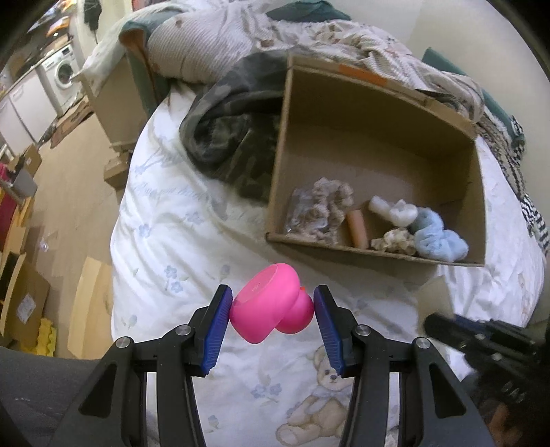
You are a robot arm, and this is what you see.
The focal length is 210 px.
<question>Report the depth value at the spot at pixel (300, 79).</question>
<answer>Approximately 18.9 cm</answer>
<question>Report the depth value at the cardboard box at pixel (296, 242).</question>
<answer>Approximately 18.0 cm</answer>
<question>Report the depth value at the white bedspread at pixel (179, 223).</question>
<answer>Approximately 24.2 cm</answer>
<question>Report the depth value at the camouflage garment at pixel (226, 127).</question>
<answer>Approximately 25.9 cm</answer>
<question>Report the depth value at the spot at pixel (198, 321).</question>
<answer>Approximately 8.6 cm</answer>
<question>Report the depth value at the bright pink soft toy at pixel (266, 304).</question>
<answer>Approximately 9.5 cm</answer>
